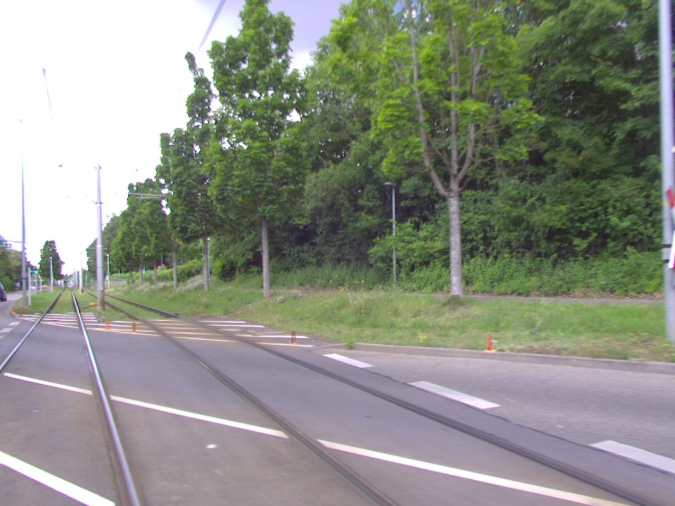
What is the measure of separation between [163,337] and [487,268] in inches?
399

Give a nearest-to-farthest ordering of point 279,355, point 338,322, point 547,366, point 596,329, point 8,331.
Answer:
point 547,366, point 596,329, point 279,355, point 338,322, point 8,331

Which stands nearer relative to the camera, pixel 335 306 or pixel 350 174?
pixel 335 306

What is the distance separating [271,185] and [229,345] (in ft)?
30.8

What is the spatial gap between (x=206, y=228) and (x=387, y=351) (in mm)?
22007

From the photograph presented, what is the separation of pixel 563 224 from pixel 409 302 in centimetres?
562

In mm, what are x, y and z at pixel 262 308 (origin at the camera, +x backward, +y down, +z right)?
(-19529, 1931, -2697)

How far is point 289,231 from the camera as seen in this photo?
3121cm

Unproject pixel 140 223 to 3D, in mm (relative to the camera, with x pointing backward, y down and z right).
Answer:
(-46563, -2429, -16650)

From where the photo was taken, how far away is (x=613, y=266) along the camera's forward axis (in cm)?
1364

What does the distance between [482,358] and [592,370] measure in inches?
66.7

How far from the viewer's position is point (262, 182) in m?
19.8

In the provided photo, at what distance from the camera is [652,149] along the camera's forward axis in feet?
44.3

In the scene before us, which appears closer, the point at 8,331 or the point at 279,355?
the point at 279,355

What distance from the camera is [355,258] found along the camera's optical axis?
2544 centimetres

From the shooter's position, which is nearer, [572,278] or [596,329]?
[596,329]

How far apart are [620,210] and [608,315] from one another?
5.63 m

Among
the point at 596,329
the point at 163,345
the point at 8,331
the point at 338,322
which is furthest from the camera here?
the point at 8,331

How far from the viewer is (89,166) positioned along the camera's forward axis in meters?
27.5

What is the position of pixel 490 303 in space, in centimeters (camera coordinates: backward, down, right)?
(-1206, 110, 341)

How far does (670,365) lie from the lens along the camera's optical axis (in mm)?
7077

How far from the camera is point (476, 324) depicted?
10.3 m

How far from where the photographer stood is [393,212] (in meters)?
20.7
